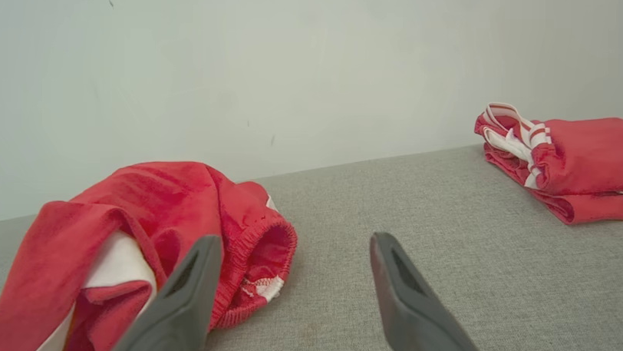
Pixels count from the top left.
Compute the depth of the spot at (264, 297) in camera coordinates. 0.230 m.
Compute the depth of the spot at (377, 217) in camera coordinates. 0.322 m.
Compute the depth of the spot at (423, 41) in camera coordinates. 0.575 m.
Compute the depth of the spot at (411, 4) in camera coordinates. 0.560 m.
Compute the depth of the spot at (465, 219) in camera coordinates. 0.298 m.
